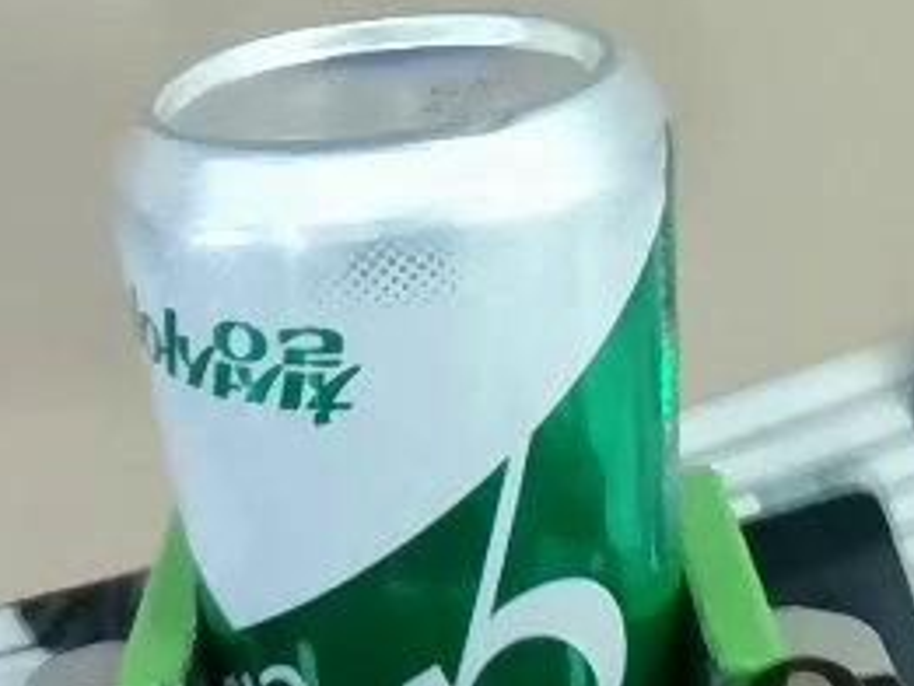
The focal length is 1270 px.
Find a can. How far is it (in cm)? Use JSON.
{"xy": [393, 229], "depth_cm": 9.6}
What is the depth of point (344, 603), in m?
0.107
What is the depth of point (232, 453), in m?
0.107
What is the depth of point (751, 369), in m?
0.422
